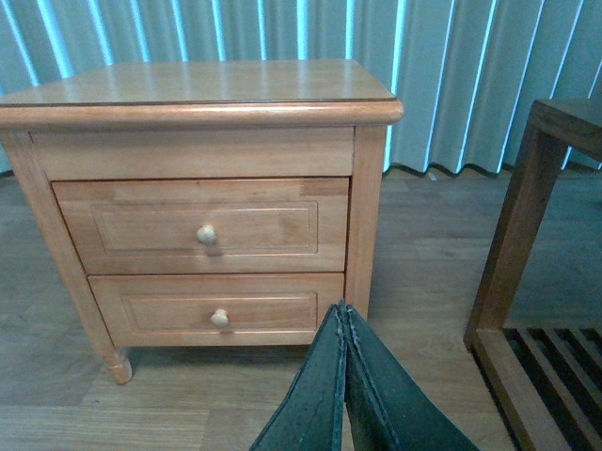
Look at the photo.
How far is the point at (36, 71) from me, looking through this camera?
Around 48.6 in.

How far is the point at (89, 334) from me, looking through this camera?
Around 23.4 in.

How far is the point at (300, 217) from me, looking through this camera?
Around 19.4 in.

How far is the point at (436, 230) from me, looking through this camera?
Around 43.2 in.

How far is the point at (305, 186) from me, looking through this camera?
Around 18.6 in.

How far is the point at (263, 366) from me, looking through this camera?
Around 27.6 in.

